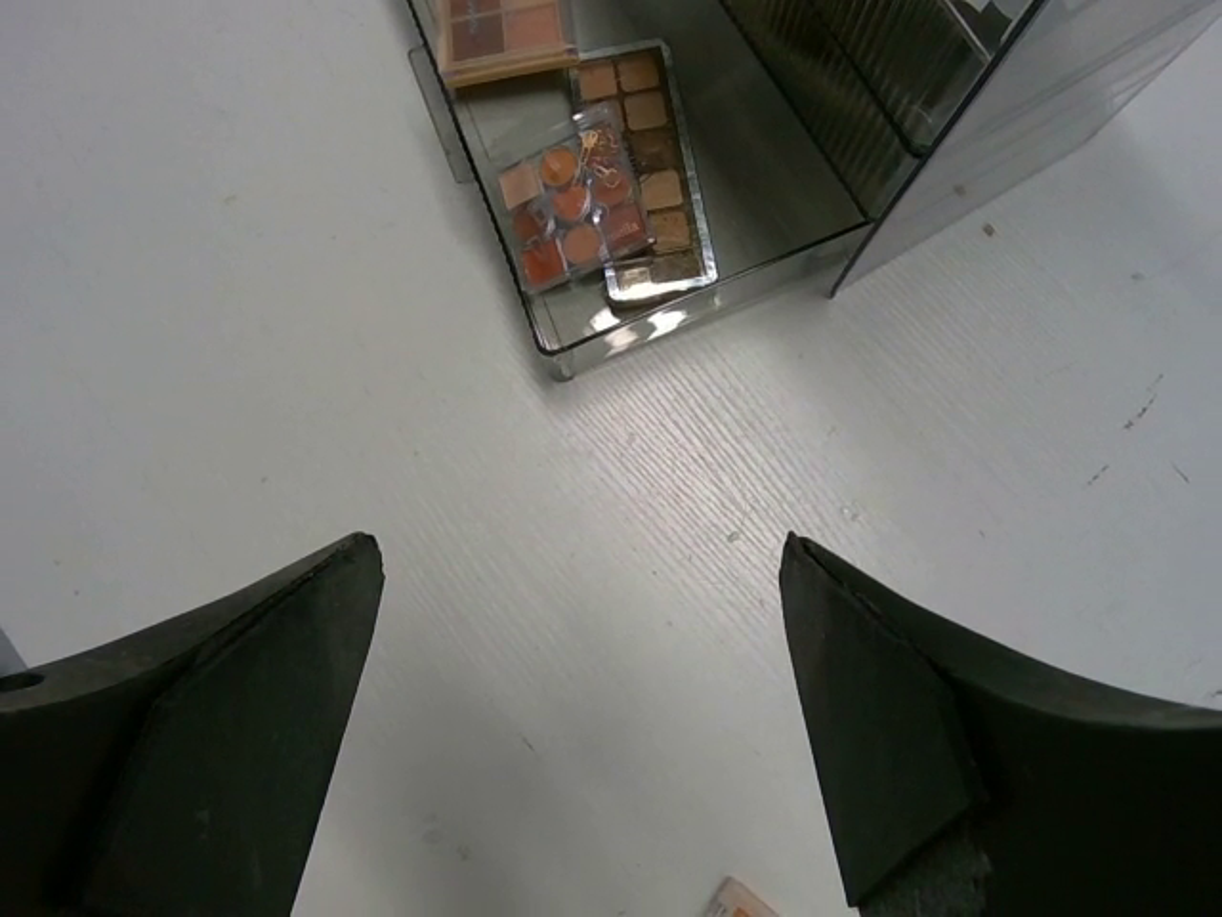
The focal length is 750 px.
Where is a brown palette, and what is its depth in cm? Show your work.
Location: (493, 39)
Edges: (440, 43), (573, 43)
Span in pixels = 573 - 440 = 133 px
True span ≈ 6.6 cm
Depth = focal length × true span / span in pixels = 750 × 6.6 / 133 = 37.2 cm
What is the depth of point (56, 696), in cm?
7.0
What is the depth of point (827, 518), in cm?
34.2
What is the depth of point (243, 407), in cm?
35.4
